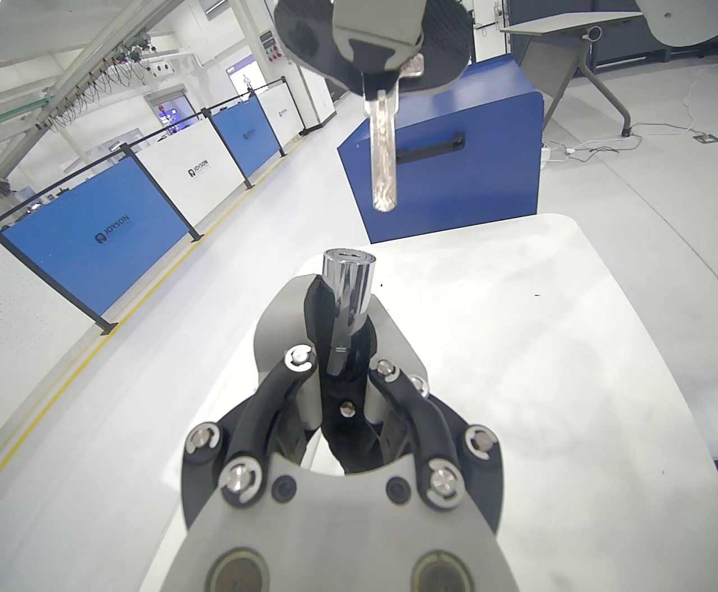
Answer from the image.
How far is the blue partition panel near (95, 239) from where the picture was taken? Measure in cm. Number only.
258.2
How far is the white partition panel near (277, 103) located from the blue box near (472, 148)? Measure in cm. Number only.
572.6
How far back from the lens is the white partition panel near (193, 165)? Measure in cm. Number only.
353.3
